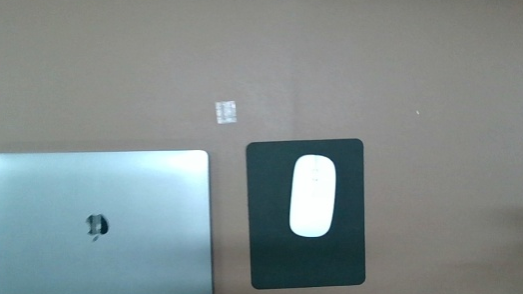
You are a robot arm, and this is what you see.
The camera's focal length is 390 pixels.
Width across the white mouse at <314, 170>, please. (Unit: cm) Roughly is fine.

about 6 centimeters

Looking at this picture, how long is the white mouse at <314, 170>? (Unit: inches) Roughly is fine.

about 4 inches

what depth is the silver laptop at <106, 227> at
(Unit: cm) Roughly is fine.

about 53 centimeters

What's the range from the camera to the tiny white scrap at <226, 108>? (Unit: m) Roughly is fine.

about 0.53 meters

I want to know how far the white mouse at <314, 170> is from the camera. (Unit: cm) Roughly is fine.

about 54 centimeters

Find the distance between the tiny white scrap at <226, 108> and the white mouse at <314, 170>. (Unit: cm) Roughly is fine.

about 15 centimeters

